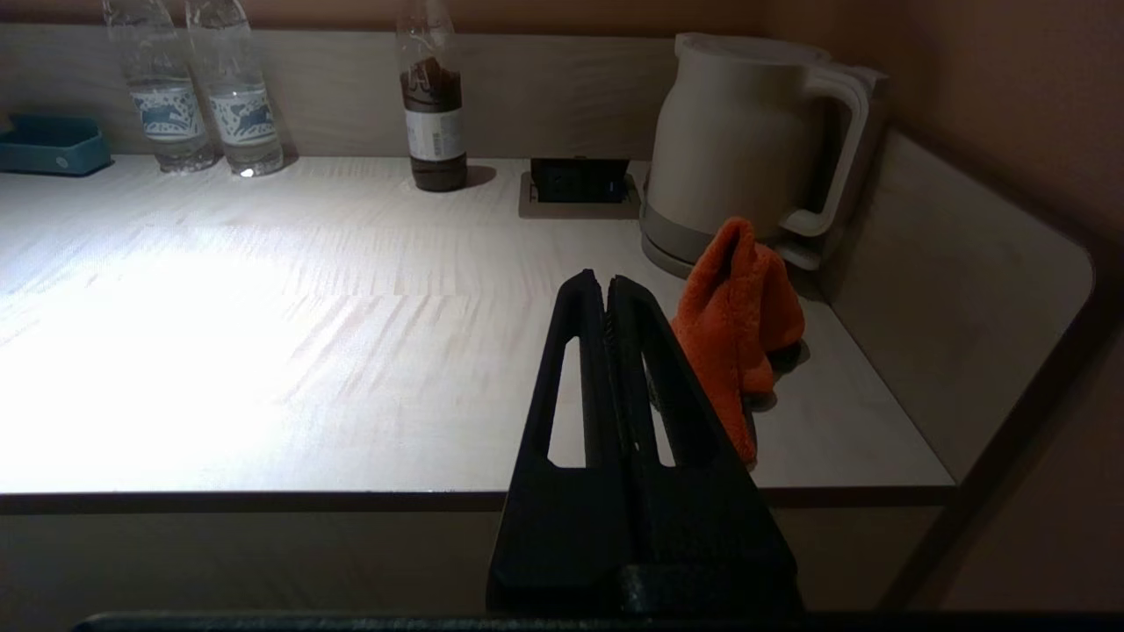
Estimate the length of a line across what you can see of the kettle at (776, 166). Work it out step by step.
Real size ≈ 16.9 cm
Edge pixels: (654, 144), (860, 182)
Size in the image = √((860 − 654)² + (182 − 144)²) = 209 px
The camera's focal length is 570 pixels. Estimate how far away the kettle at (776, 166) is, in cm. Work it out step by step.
Distance from the camera = focal length × real size ÷ size in the image = 570 × 16.9 ÷ 209 = 46.1 cm
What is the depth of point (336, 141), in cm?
72.9
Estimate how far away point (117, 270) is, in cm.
50.3
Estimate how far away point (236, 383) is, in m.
0.390
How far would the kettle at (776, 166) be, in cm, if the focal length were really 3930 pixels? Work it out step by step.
Distance from the camera = focal length × real size ÷ size in the image = 3930 × 16.9 ÷ 209 = 317.8 cm
